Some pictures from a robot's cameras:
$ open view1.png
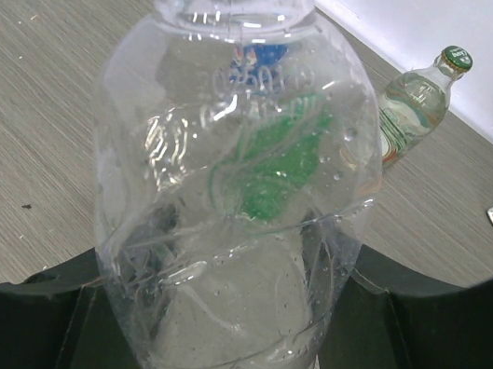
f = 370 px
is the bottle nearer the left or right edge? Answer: right
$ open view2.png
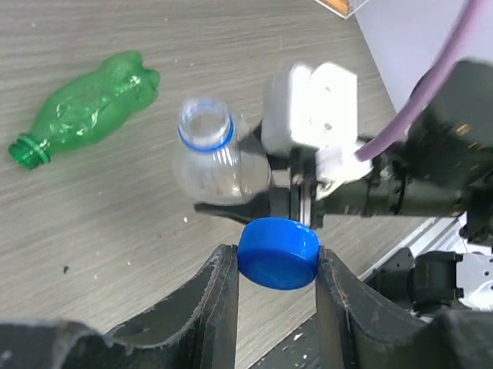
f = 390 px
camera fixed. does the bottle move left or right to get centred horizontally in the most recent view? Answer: right
